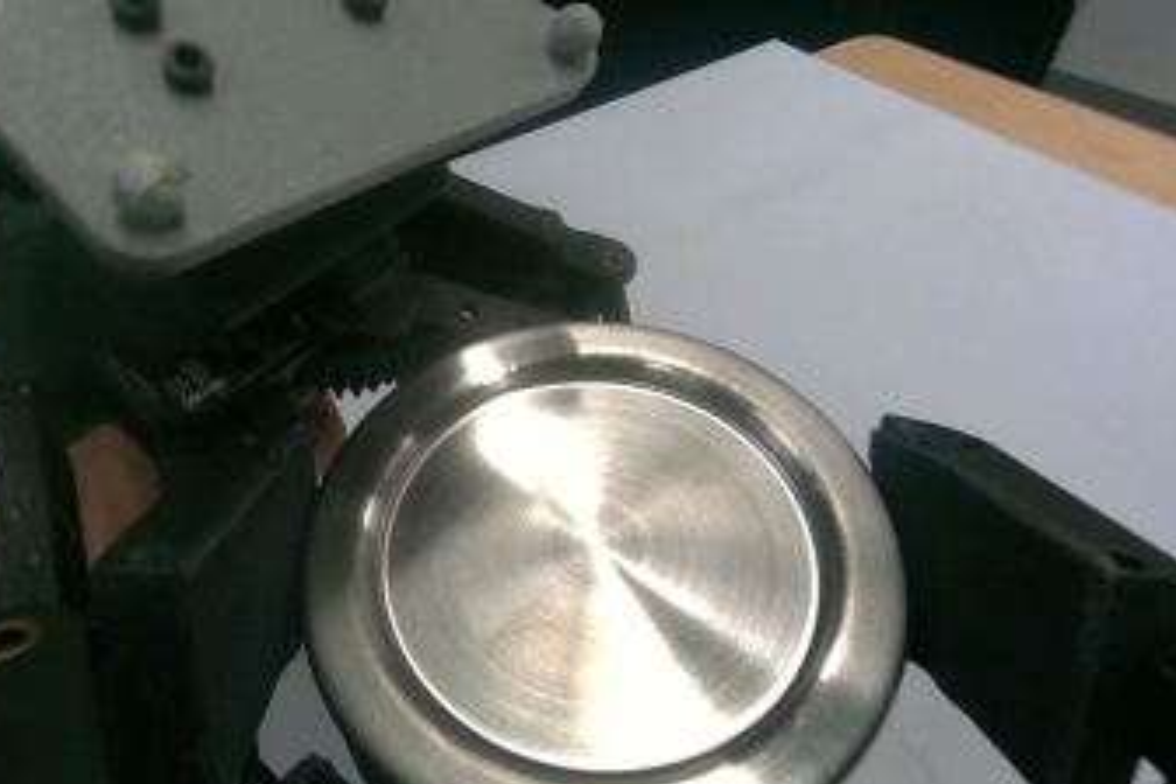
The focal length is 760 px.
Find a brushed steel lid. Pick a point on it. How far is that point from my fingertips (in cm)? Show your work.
Where the fingertips would meet: at (583, 477), depth ≈ 11.2 cm
Brushed steel lid: at (603, 593), depth ≈ 8.0 cm
Forward = object depth - fingertip depth = 8.0 - 11.2 = -3.2 cm
Right of the fingertips ≈ 0.0 cm
Down from the fingertips ≈ 1.0 cm
Straight-line distance = sqrt(forward^2 + right^2 + down^2) = sqrt((-3.2)^2 + 0.0^2 + 1.0^2) = 3.4 cm
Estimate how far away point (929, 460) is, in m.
0.08
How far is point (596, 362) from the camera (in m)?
0.09
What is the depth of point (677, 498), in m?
0.09
